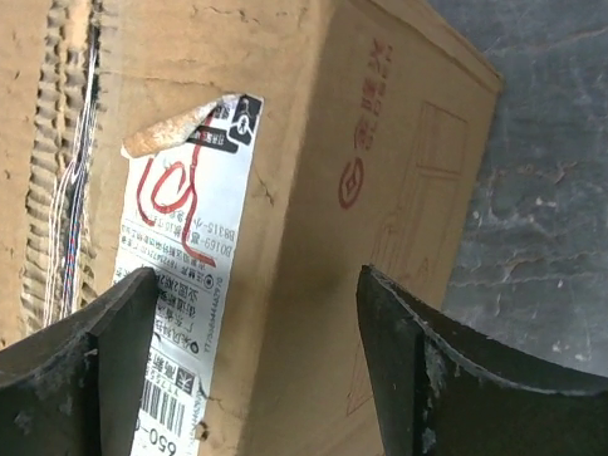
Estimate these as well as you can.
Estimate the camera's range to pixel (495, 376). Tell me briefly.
Close to 7.3 centimetres.
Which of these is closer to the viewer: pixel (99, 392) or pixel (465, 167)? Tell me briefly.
Pixel (99, 392) is in front.
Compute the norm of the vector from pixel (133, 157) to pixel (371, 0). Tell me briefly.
Close to 7.6 centimetres.
